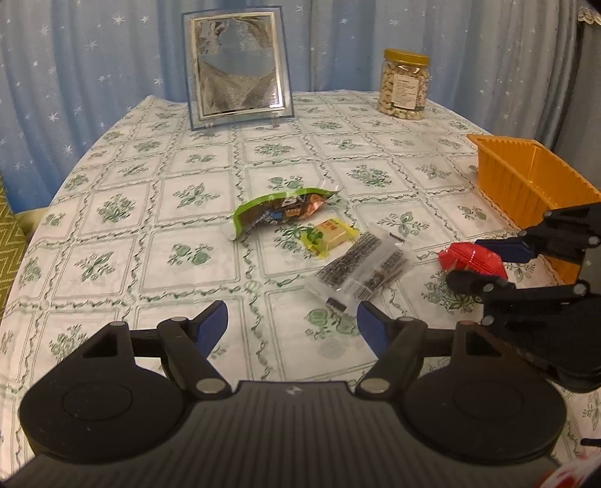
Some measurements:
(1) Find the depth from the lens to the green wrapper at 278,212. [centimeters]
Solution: about 24.3 centimeters
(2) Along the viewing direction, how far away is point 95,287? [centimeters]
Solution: about 19.7 centimeters
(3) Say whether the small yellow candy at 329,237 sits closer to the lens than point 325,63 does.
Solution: yep
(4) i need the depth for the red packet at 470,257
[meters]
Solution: about 0.166 meters
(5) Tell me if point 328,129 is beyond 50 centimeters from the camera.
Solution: nope
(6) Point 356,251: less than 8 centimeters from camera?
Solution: nope
